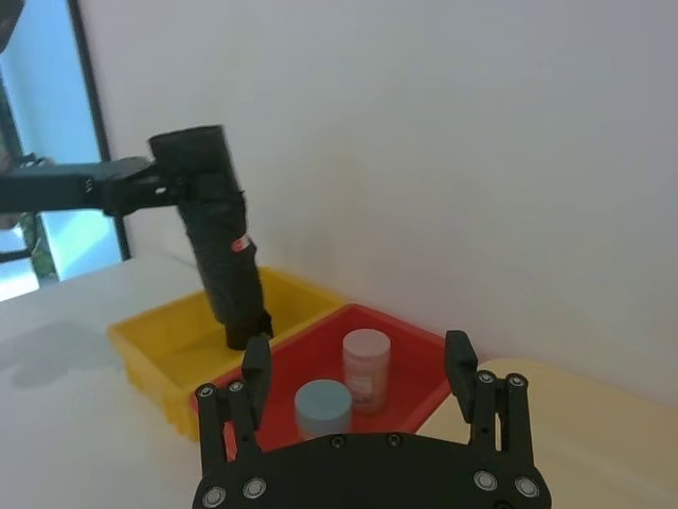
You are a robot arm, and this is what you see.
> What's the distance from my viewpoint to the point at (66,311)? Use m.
0.649
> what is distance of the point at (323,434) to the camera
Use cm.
34.6
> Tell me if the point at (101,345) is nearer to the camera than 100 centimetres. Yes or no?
Yes
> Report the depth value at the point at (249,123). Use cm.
59.6
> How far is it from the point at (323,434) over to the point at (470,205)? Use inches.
10.4
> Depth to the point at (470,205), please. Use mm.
431
